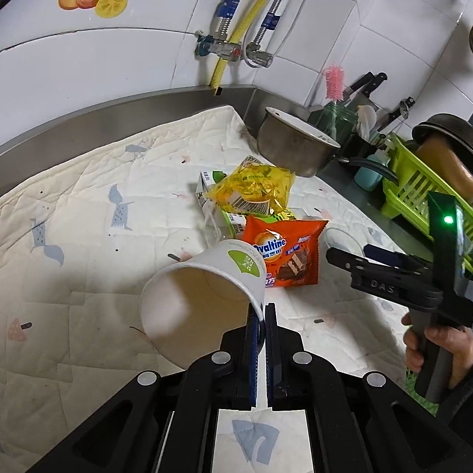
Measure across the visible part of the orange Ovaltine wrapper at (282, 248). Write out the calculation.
Real span ≈ 7.5 cm
Endpoints: (280, 287), (284, 219)
Apparent span = √((284 − 280)² + (287 − 219)²) = 68 px
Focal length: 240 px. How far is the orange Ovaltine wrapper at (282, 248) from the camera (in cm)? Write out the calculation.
Distance = focal length × real span / apparent span = 240 × 7.5 / 68 = 26.5 cm
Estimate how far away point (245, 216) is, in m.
0.264
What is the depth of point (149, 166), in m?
0.331
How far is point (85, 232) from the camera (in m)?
0.219
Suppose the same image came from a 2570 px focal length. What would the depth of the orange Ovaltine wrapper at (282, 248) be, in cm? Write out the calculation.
Distance = focal length × real span / apparent span = 2570 × 7.5 / 68 = 283.5 cm
